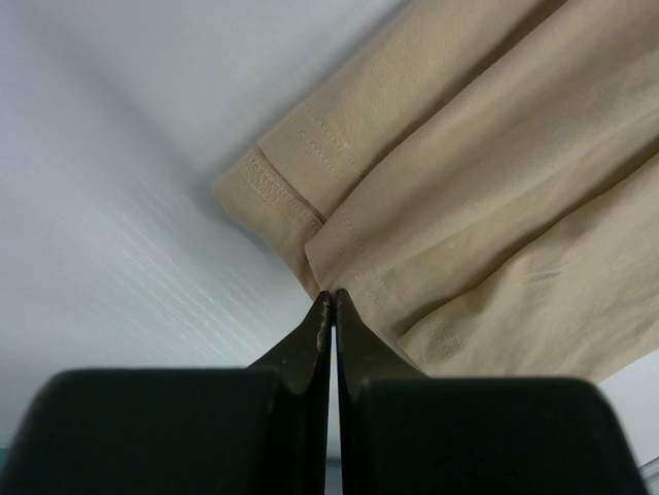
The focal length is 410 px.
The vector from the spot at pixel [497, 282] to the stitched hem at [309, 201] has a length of 10.1 cm.
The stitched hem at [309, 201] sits 16.6 cm from the camera.
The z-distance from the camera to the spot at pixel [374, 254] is 17.5 cm.
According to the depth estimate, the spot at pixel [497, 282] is 19.6 cm from the camera.
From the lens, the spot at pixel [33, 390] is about 18.8 cm away.
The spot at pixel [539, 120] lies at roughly 16.6 cm from the camera.
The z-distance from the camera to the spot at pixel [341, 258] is 17.4 cm.
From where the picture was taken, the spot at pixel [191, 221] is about 16.5 cm away.
